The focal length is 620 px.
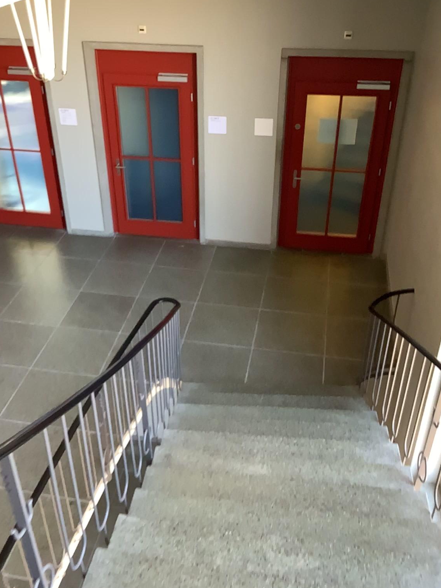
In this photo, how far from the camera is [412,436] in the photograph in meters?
4.09

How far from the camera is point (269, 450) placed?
4165 mm

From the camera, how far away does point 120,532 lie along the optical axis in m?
3.07

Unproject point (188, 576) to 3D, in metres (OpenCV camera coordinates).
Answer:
(-0.14, 1.19, 2.69)

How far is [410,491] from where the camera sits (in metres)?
3.66

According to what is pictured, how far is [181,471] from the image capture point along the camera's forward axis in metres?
3.78

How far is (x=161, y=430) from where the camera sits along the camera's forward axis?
4255 millimetres

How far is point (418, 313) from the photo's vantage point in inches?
193

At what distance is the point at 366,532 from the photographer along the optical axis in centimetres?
317

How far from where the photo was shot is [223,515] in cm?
329

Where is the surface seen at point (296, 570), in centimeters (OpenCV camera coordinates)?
(33, 121, 279)
